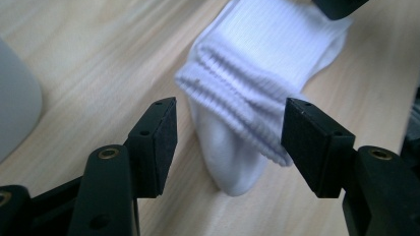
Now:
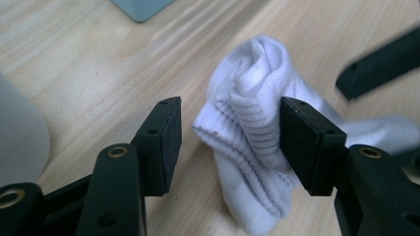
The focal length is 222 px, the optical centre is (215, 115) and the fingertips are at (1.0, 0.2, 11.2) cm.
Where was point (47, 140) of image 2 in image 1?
[39, 97]
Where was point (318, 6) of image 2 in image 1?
out of view
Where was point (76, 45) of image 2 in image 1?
[59, 13]
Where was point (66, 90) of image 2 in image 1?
[53, 52]
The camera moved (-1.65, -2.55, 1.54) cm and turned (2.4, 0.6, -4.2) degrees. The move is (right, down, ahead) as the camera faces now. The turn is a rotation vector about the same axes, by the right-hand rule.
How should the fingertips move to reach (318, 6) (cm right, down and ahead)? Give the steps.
In image 1: out of view, so can't triangulate
Depth ~ 20.1 cm
Right of the camera ~ 9.5 cm
Down from the camera ~ -10.0 cm
Offset = (right, down, depth) - fingertips = (9.5, -10.0, 20.1) - (1.0, 0.2, 11.2) = (8.5, -10.2, 8.9) cm
Would closing now pinch that exact spot? no
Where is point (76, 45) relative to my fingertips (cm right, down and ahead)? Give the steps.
In image 1: (59, 13)
Lens distortion: small
With the camera's turn undone = (59, 13) rotated by (-2.4, -0.6, 4.2) degrees = (66, 12)
Parallax in y = 12 - 45 = -33 px
Pixels from centre = 12 - 115 = -103 px
Depth = (focal length * move down - pixels from centre * move ahead) / parallax = (222 * (-2.55) - (-103) * 1.54) / (-33) = (-566.1 - (-158.62)) / (-33) = -407.48 / (-33) = 12.3 cm
Right of the camera = (x - centre x) * depth / focal length = (76 - 215) * 12.3 / 222 = -7.7 cm
Down from the camera = (y - centre y) * depth / focal length = (45 - 115) * 12.3 / 222 = -3.9 cm
Offset = (right, down, depth) - fingertips = (-7.7, -3.9, 12.3) - (1.0, 0.2, 11.2) = (-8.7, -4.1, 1.1) cm
Would closing now pinch that exact spot? no
